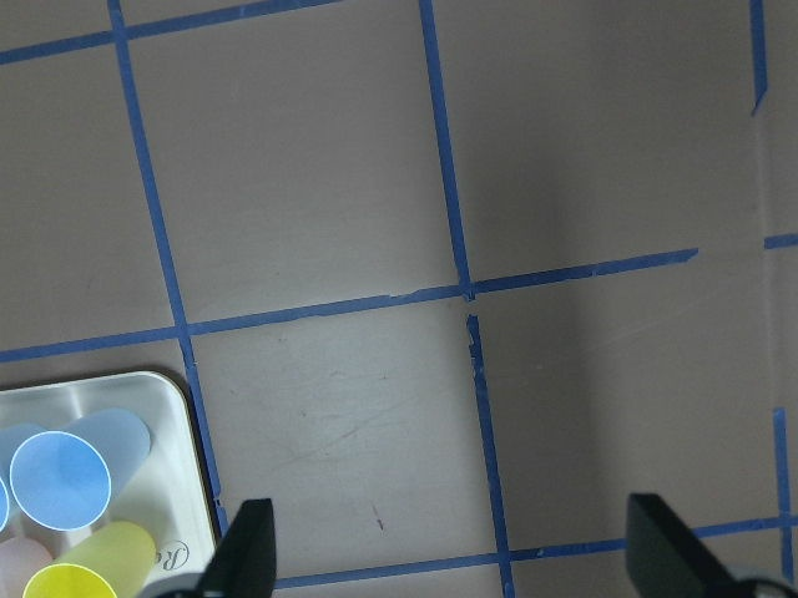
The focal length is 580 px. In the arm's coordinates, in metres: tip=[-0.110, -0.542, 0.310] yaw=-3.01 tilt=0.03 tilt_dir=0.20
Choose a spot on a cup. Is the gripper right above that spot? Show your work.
Cup: at (67, 474)
Going straight down, the gripper lands at: (432, 326)
Gap right in the picture ≈ -0.300 m
Gap up in the picture ≈ -0.112 m
Picture right, in the arm's axes = (cos(yaw), sin(yaw)) = (cos(-3.01), sin(-3.01)) = (-0.991, -0.131)
Picture up, in the arm's axes = (-sin(yaw), cos(yaw)) = (0.131, -0.991)
Move = gap right · picture right + gap up · picture up = -0.300 · (-0.991, -0.131) + (-0.112) · (0.131, -0.991) = (0.283, 0.150) m
Goal = tip + move = (-0.110, -0.542) + (0.283, 0.150) = (0.173, -0.392) m
Distance to move = √(0.283² + 0.150²) = 0.320 m
Lined up (within 0.02 m)? 0.320 ≥ 0.02, so no
